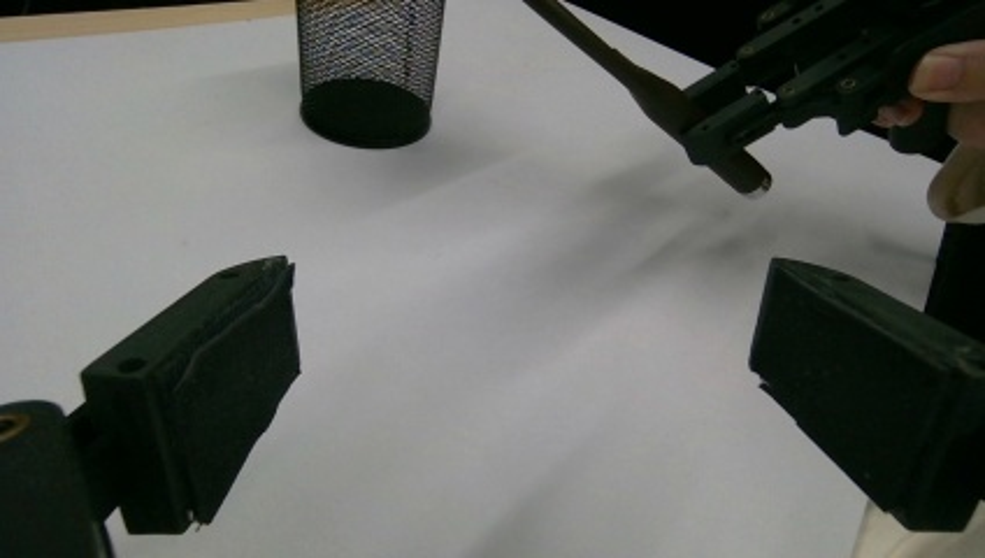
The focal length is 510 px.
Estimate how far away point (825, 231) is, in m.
0.344
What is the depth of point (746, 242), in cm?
31.2
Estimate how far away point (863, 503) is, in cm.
19.4
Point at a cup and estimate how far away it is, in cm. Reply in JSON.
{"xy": [368, 40], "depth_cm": 26.0}
